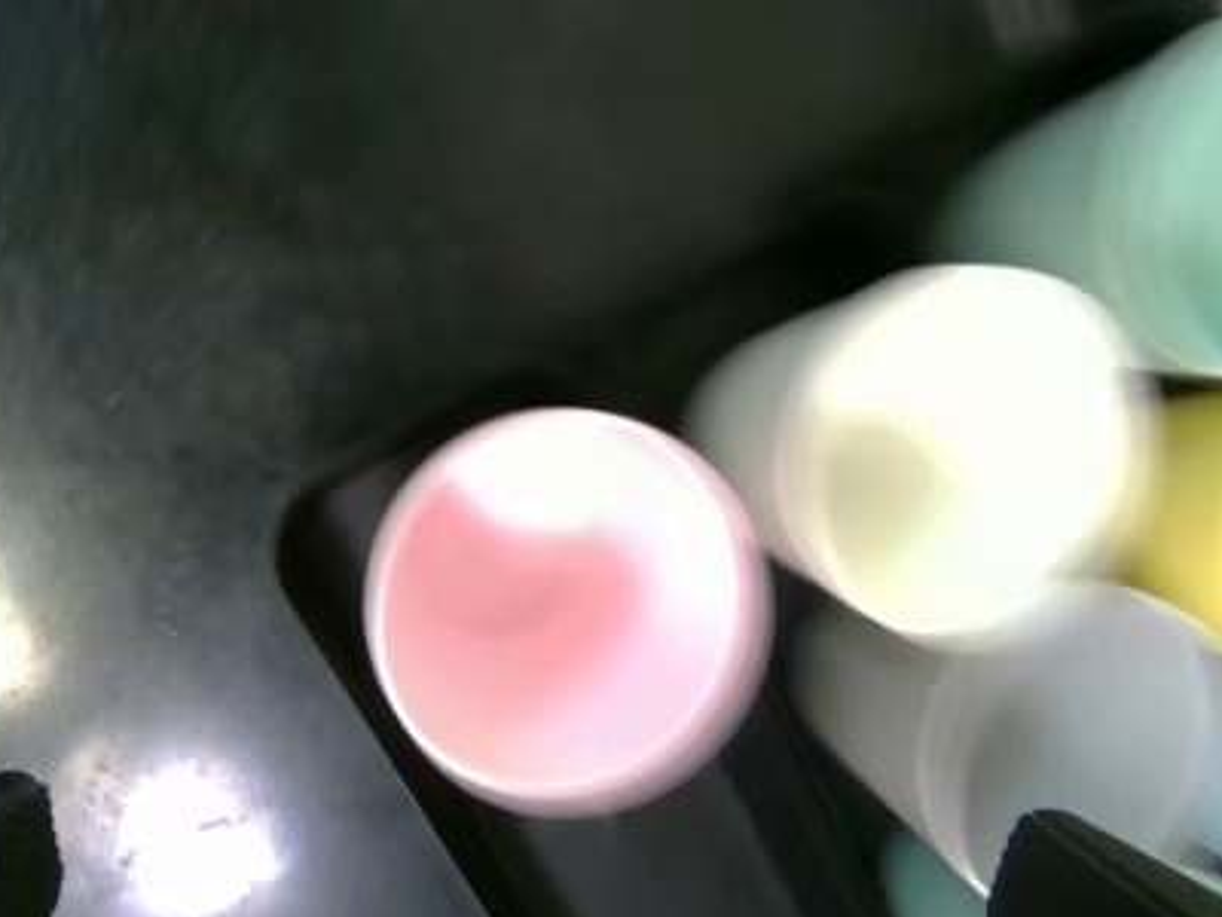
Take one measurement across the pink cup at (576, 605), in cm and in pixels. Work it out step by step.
Actual span ≈ 7.8 cm
Edges: (390, 699), (745, 521)
Apparent span = √((745 - 390)² + (699 - 521)²) = 397 px
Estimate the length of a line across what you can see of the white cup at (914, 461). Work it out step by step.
Actual span ≈ 8.5 cm
Edges: (780, 559), (1108, 320)
Apparent span = √((1108 - 780)² + (559 - 320)²) = 406 px
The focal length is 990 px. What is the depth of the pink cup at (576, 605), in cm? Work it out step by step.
Distance = focal length · actual span / apparent span = 990 · 7.8 / 397 = 19.5 cm
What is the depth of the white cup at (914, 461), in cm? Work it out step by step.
Distance = focal length · actual span / apparent span = 990 · 8.5 / 406 = 20.7 cm
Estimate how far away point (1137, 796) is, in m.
0.242
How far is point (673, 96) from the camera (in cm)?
27.1
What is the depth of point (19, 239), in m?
0.241
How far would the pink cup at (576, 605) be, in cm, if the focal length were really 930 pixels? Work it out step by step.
Distance = focal length · actual span / apparent span = 930 · 7.8 / 397 = 18.3 cm
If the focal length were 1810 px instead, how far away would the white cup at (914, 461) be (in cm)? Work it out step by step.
Distance = focal length · actual span / apparent span = 1810 · 8.5 / 406 = 37.9 cm
